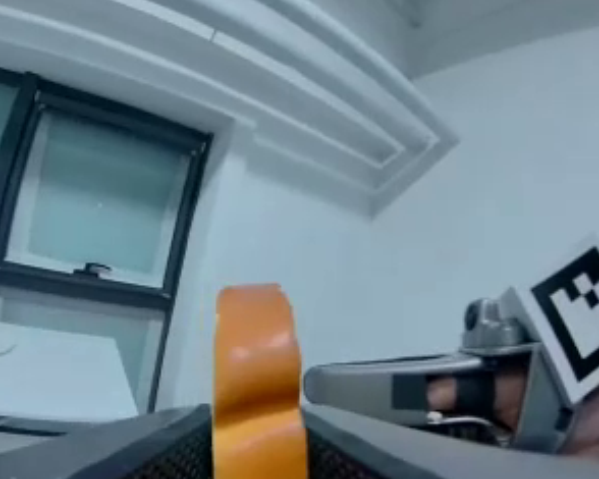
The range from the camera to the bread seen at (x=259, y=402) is 0.09 m.
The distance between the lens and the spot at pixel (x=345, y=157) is 1.76 m.
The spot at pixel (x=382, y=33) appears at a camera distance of 1.74 m.
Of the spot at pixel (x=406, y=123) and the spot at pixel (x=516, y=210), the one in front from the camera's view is the spot at pixel (x=516, y=210).
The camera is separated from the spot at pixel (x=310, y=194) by 1.61 m.
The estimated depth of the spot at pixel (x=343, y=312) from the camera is 1.76 m.
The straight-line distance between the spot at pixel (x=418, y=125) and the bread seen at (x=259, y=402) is 1.75 m.
